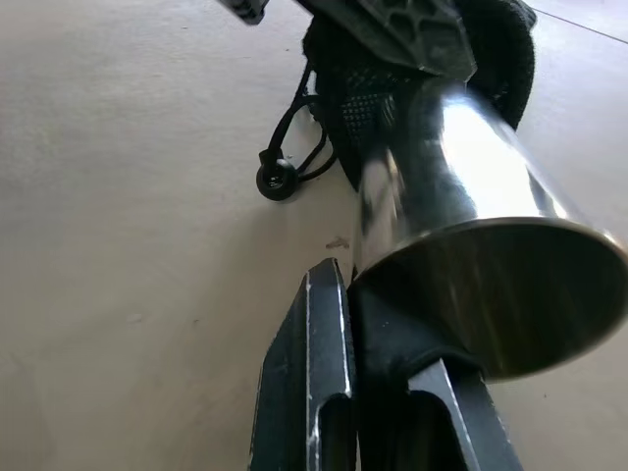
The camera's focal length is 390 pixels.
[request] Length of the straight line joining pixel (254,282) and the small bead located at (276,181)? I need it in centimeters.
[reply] About 4.2 centimeters.
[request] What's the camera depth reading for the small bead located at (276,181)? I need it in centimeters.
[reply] About 15.3 centimeters.
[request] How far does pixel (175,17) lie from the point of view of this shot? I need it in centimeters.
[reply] About 27.3 centimeters.
